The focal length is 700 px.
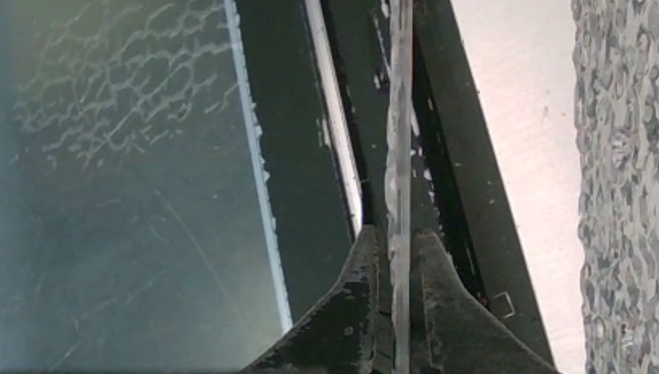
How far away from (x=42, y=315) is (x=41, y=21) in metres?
0.271

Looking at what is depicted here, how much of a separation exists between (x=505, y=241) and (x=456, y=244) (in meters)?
0.028

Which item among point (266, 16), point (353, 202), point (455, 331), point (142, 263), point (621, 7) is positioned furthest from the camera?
point (142, 263)

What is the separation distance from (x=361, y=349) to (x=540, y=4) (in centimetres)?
32.7

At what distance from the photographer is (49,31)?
26.29 inches

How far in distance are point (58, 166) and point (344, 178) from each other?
312mm

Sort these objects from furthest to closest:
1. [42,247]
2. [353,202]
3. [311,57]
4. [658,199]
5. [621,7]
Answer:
1. [42,247]
2. [311,57]
3. [353,202]
4. [621,7]
5. [658,199]

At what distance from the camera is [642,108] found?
14.0cm

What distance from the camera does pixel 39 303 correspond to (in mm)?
623

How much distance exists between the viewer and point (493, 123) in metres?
0.378

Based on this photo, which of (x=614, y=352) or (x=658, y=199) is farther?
(x=614, y=352)

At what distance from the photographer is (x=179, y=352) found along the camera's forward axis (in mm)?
510

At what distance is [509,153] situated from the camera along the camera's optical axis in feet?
1.215

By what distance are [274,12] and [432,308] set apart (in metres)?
0.414

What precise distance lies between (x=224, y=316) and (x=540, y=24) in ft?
0.924

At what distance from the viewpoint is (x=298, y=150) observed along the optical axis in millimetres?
457

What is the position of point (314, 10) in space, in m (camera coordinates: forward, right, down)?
(0.463, -0.008, -0.118)

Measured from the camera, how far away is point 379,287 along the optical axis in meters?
0.107

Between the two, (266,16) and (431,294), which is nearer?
(431,294)

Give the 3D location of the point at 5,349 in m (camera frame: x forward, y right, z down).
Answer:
(0.648, -0.281, 0.141)

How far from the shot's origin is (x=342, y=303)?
0.101 m

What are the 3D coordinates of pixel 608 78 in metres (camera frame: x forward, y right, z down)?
(0.166, 0.070, -0.027)
